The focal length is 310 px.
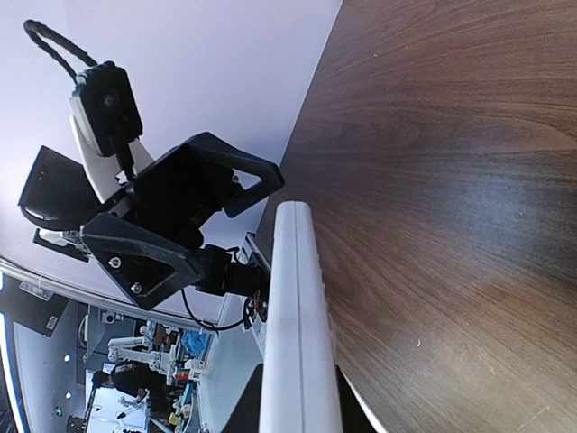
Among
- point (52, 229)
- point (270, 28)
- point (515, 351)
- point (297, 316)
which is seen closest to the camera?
point (297, 316)

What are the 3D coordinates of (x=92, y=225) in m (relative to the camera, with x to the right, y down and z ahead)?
(-0.112, 0.006, 0.146)

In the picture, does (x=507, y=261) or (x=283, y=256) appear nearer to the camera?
(x=283, y=256)

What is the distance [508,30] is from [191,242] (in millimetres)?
340

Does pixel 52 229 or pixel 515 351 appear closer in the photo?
pixel 515 351

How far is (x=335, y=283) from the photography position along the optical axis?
0.37 m

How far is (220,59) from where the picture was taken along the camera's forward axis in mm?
657

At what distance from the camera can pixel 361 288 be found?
323 mm

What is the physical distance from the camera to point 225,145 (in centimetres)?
19.5

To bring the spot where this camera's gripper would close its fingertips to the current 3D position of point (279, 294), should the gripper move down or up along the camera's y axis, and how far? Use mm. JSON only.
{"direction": "up", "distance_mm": 32}

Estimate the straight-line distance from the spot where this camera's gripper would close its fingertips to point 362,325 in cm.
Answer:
22.8

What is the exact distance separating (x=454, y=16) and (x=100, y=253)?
418 mm

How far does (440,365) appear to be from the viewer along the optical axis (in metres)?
0.20

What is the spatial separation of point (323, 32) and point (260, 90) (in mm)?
247

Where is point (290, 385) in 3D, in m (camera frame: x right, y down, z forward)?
(0.000, 0.035, 0.057)

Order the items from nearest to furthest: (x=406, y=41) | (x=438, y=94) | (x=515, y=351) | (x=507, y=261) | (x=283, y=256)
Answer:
(x=283, y=256) < (x=515, y=351) < (x=507, y=261) < (x=438, y=94) < (x=406, y=41)

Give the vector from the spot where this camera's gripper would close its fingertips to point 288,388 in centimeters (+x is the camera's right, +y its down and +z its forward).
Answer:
(-0.3, -1.9, -3.6)

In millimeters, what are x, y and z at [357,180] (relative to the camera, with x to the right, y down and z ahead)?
(84, -44, 393)

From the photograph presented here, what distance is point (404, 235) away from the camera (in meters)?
0.29

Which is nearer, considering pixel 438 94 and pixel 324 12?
pixel 438 94

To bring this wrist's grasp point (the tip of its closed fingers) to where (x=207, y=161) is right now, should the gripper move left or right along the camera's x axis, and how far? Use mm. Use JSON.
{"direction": "left", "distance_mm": 60}

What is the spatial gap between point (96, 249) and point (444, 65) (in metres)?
0.36

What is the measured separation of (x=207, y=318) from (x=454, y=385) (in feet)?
2.42

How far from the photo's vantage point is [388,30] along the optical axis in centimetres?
41.7

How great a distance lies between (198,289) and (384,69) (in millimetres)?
476

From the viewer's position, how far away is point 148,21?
58.0 centimetres

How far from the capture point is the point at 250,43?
67.0 cm
